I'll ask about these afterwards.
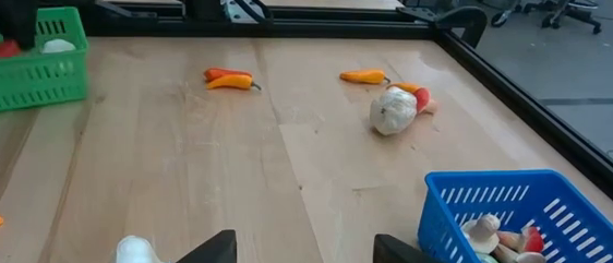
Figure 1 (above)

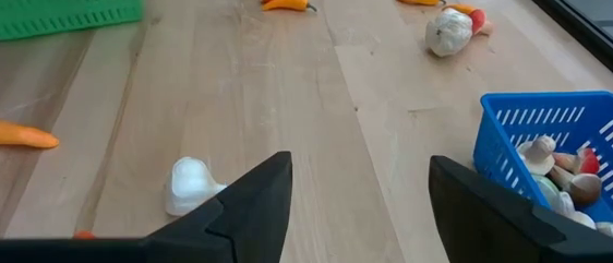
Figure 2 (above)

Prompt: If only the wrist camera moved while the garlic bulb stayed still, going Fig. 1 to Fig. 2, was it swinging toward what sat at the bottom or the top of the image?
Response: the bottom

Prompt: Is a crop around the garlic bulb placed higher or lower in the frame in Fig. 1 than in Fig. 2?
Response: lower

